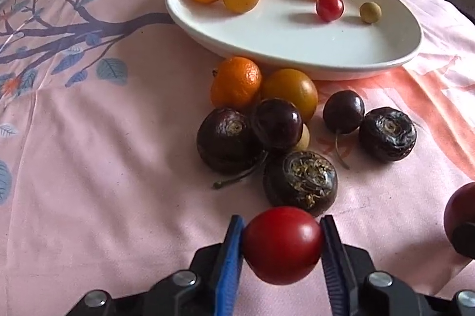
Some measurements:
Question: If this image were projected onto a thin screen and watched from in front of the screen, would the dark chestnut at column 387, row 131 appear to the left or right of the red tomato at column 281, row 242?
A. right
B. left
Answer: A. right

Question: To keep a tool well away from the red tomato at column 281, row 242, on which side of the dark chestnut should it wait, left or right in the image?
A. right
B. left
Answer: A. right

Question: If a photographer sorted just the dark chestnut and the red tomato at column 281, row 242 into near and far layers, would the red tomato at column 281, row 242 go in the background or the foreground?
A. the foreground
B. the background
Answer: A. the foreground

